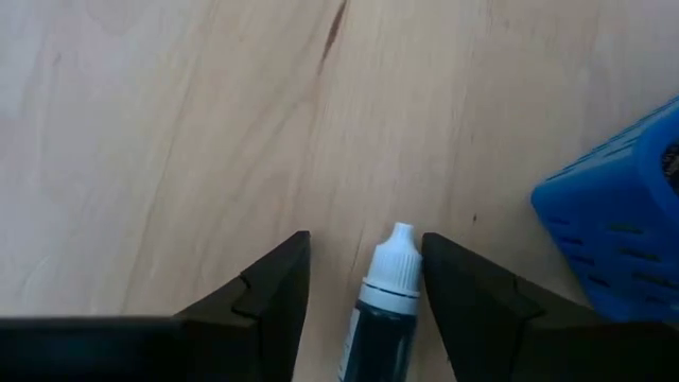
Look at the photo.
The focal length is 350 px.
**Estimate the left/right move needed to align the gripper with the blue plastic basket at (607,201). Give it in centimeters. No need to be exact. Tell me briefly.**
5 cm right, more or less.

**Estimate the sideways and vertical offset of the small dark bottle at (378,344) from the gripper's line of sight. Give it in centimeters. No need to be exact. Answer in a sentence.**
Shift it 0 cm right and 2 cm down.

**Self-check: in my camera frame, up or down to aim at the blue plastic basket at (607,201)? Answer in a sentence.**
Move up in the image.

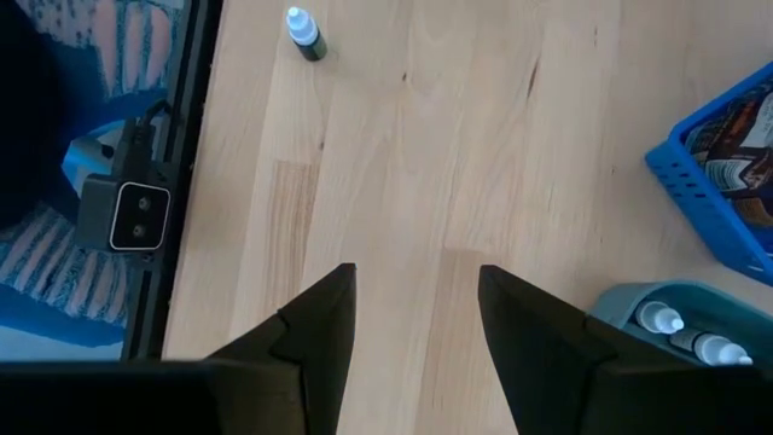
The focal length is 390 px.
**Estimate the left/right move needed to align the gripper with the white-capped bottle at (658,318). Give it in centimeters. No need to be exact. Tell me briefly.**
14 cm right, more or less.

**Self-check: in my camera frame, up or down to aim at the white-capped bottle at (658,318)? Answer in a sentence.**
Move down in the image.

